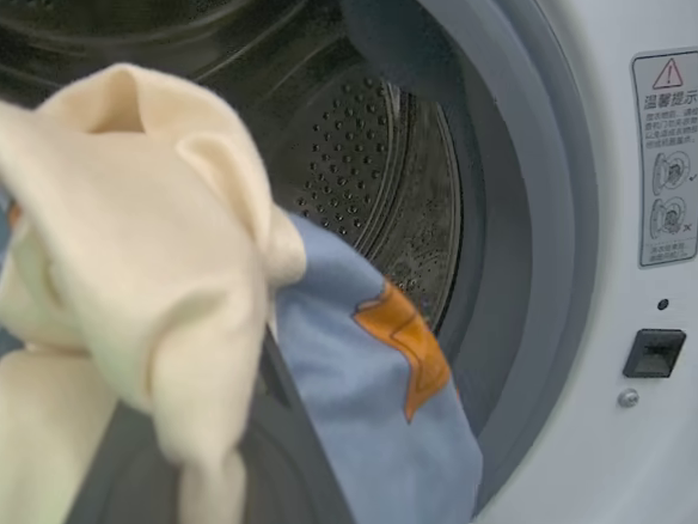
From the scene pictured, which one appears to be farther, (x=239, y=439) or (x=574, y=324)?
(x=574, y=324)

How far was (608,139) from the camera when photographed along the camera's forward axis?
0.216 metres

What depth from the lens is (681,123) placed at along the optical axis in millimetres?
221

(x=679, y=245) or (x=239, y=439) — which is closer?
(x=239, y=439)

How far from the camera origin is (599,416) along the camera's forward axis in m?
0.273

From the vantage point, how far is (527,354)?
0.245 meters

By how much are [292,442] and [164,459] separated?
15 millimetres

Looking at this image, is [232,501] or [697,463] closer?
[232,501]

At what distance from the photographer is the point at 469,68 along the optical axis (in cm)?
19.4

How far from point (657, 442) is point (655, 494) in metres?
0.024

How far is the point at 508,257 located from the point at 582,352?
0.054 m

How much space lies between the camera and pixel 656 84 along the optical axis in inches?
8.31

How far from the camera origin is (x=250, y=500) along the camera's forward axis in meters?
0.068

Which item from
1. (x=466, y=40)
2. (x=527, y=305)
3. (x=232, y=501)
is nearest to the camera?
(x=232, y=501)

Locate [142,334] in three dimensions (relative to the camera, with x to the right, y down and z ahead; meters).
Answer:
(-0.024, 0.009, 0.067)

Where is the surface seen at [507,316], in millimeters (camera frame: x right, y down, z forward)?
(58, 20, 244)

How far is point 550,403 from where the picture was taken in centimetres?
26.2

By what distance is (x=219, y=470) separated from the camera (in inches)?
2.67

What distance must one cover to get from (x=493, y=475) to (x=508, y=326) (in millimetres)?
69

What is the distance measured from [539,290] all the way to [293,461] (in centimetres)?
18.1

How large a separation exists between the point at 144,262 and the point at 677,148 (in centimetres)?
21.0

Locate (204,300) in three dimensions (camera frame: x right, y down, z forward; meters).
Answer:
(-0.018, 0.005, 0.071)

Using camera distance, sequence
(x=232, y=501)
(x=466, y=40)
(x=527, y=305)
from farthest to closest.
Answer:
(x=527, y=305)
(x=466, y=40)
(x=232, y=501)
